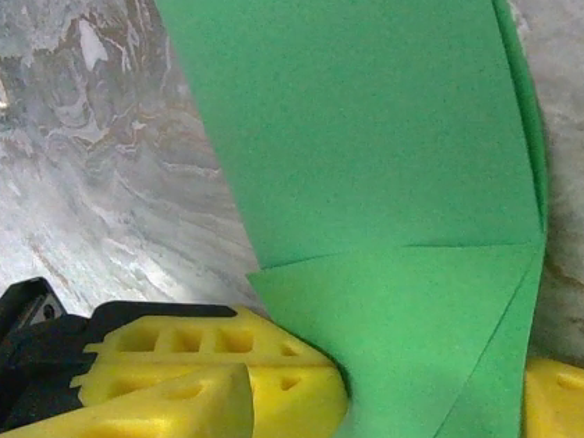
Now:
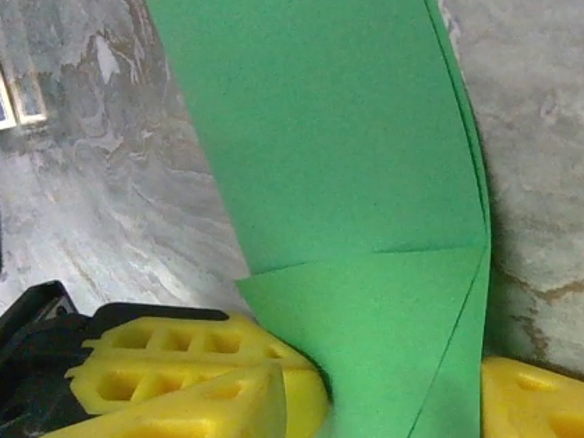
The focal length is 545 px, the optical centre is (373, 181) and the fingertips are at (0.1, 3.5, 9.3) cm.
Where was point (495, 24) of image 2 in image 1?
[571, 22]
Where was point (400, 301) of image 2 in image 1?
[434, 297]
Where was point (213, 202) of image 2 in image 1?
[218, 198]
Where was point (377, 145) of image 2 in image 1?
[418, 138]
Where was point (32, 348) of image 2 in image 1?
[29, 356]
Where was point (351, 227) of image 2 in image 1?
[380, 220]
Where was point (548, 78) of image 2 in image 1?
out of view
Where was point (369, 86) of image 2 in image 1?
[412, 79]
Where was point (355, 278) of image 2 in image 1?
[382, 273]
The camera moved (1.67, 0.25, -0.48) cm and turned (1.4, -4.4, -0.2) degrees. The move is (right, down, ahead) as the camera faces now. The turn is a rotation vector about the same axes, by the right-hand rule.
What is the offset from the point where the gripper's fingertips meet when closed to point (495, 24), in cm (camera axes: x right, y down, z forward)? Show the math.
In image 1: (571, 22)
Lens distortion: small
Corrected for the turn = (571, 22) rotated by (-1.4, 4.4, 0.2) degrees = (619, 32)
Disparity in x = 619 - 495 = 124 px
Pixels from centre = 619 - 373 = 246 px
Depth = (focal length * move right - pixels from centre * move ahead) / disparity = (545 * 1.67 - 246 * (-0.48)) / 124 = (910.15 - (-118.08)) / 124 = 1028.23 / 124 = 8.3 cm
Right of the camera = (x - centre x) * depth / focal length = (495 - 373) * 8.3 / 545 = 1.9 cm
Down from the camera = (y - centre y) * depth / focal length = (24 - 181) * 8.3 / 545 = -2.4 cm
Offset = (right, down, depth) - fingertips = (1.9, -2.4, 8.3) - (0.1, 3.5, 9.3) = (1.8, -5.9, -1.0) cm
Between the fingers? no
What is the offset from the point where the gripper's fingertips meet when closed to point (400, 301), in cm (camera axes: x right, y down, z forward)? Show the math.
In image 1: (434, 297)
Lens distortion: small
Corrected for the turn = (434, 297) rotated by (-1.4, 4.4, 0.2) degrees = (477, 313)
Disparity in x = 477 - 400 = 77 px
Pixels from centre = 477 - 373 = 104 px
Depth = (focal length * move right - pixels from centre * move ahead) / disparity = (545 * 1.67 - 104 * (-0.48)) / 77 = (910.15 - (-49.92)) / 77 = 960.07 / 77 = 12.5 cm
Right of the camera = (x - centre x) * depth / focal length = (400 - 373) * 12.5 / 545 = 0.6 cm
Down from the camera = (y - centre y) * depth / focal length = (301 - 181) * 12.5 / 545 = 2.8 cm
Offset = (right, down, depth) - fingertips = (0.6, 2.8, 12.5) - (0.1, 3.5, 9.3) = (0.5, -0.7, 3.2) cm
Between the fingers? no
